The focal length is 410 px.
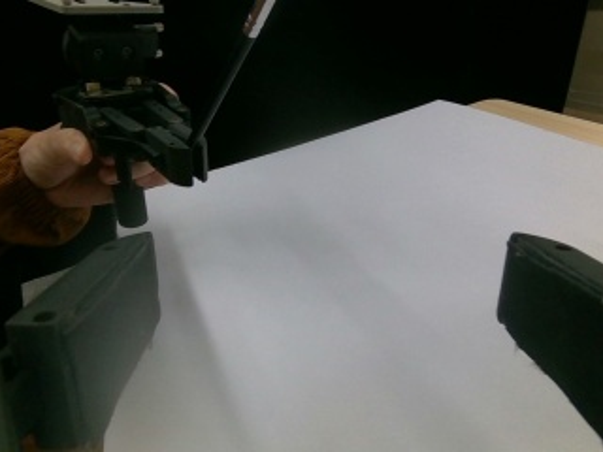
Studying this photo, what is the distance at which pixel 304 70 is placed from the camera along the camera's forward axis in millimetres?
866

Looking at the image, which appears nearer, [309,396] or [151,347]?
[309,396]

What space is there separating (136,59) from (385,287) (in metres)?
0.237

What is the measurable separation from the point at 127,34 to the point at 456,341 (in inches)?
11.10

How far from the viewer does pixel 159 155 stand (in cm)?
22.0

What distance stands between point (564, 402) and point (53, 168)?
1.124ft

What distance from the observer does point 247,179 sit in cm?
51.2

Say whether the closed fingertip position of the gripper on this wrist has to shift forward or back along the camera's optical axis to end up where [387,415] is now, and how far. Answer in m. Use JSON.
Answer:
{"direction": "forward", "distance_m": 0.109}

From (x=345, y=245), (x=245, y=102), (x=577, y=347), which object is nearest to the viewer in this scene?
(x=577, y=347)

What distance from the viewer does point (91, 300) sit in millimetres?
65

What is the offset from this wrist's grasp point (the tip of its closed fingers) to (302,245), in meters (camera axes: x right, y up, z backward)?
(-0.006, -0.010, -0.257)

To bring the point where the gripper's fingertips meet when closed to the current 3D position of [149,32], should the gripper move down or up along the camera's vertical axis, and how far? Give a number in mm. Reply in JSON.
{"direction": "up", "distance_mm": 135}

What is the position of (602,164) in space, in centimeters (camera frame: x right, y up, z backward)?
(28.6, 5.8, -39.3)

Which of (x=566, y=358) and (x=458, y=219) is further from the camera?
(x=458, y=219)

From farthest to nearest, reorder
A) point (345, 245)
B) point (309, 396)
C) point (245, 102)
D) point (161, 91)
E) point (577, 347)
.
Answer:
point (245, 102), point (345, 245), point (161, 91), point (309, 396), point (577, 347)

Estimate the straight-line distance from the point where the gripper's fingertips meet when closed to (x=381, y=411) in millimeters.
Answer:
150

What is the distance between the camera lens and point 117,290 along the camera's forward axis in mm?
72

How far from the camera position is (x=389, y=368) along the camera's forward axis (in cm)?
24.7

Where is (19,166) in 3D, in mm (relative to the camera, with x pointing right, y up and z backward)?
(-208, 44, -295)

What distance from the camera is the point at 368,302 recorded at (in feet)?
0.971

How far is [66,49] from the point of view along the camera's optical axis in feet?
0.821

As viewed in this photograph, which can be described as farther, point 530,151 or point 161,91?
point 530,151

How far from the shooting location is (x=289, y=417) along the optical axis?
0.230 m

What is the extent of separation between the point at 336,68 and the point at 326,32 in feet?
0.247

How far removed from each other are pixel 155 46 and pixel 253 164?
283 mm

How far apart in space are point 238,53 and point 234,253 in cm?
24.2

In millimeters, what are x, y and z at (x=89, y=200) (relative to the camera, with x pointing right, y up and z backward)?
(-166, 20, -315)
